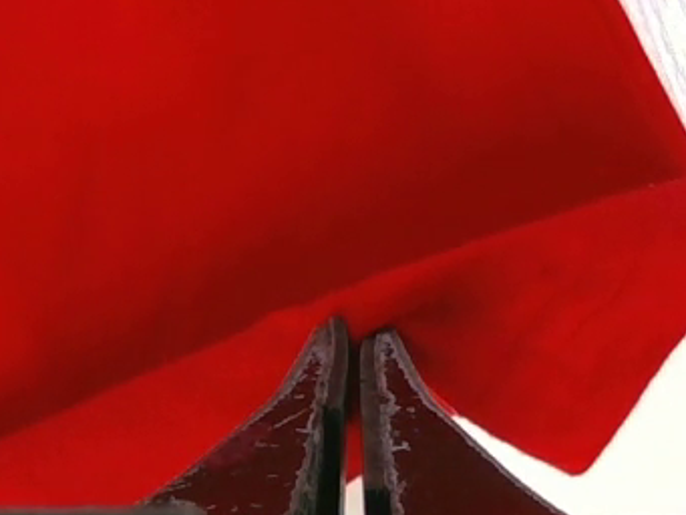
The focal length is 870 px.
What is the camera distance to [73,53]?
0.751 ft

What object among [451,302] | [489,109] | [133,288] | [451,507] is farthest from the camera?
[133,288]

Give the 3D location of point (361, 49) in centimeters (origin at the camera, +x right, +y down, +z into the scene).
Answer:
(0.5, -5.2, 21.5)

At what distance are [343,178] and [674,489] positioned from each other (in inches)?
4.81

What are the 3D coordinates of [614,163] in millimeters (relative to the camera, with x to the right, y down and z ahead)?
(67, -23, 211)

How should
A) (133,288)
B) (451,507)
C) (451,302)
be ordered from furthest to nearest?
(133,288)
(451,302)
(451,507)

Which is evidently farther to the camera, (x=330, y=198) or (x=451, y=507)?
(x=330, y=198)

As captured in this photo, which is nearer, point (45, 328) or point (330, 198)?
point (330, 198)

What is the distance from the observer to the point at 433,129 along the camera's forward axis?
0.217 metres

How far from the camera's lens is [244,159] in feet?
0.748

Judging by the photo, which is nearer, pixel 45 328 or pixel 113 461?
pixel 113 461

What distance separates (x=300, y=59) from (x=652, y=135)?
0.089m

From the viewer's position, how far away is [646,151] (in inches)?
8.21

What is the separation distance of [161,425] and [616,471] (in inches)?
4.74

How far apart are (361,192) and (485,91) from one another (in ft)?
0.134

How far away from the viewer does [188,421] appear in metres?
0.212

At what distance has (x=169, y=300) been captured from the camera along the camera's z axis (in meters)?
0.242

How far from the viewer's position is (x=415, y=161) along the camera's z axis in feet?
0.722

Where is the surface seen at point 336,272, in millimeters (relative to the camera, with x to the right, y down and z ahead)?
(-1, 4, 231)

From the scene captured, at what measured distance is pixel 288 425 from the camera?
9.8cm

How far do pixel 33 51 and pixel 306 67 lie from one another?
74mm

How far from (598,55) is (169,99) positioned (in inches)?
4.29

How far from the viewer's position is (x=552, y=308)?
17.0cm
